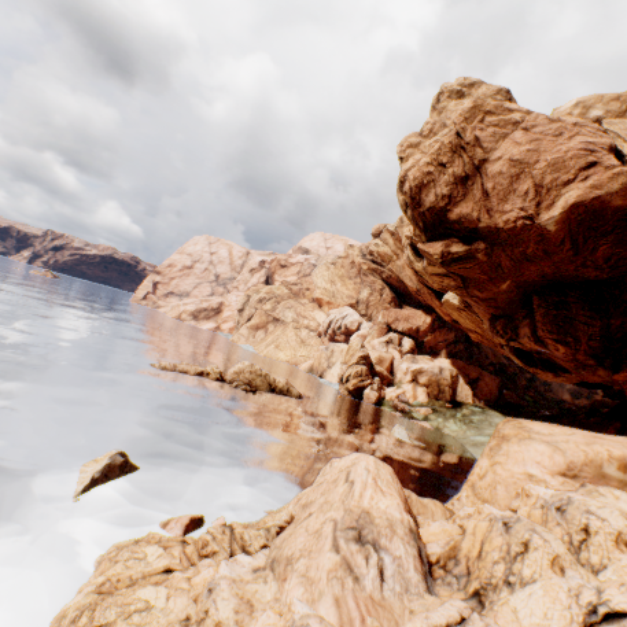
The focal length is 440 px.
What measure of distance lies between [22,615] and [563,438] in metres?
14.1

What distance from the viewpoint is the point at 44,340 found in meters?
43.3

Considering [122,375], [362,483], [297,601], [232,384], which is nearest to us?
[297,601]

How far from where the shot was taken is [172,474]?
22.1 metres

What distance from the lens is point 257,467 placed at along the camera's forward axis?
26.3m

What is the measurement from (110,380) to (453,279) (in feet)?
108

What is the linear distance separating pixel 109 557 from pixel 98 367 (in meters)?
30.1

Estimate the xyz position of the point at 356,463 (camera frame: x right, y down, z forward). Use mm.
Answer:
(1050, 3589, 11027)

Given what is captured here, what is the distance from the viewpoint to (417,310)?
79219mm

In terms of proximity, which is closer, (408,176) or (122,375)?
(122,375)

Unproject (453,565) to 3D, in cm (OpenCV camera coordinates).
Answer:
(291, 517, 950)

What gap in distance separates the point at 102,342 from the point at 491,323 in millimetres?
43594

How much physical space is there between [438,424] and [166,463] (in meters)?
45.3

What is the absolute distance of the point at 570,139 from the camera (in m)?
33.6

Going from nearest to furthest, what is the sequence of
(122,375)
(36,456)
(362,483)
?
(362,483) → (36,456) → (122,375)

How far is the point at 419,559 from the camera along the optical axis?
9.17 metres

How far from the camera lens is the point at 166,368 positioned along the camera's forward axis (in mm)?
46256

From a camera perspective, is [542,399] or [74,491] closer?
[74,491]

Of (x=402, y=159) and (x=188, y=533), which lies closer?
(x=188, y=533)

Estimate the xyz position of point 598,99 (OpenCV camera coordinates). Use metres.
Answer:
(28.97, -21.77, 42.20)

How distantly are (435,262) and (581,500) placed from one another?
3403 cm

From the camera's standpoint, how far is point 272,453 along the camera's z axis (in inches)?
1166

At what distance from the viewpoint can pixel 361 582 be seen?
333 inches
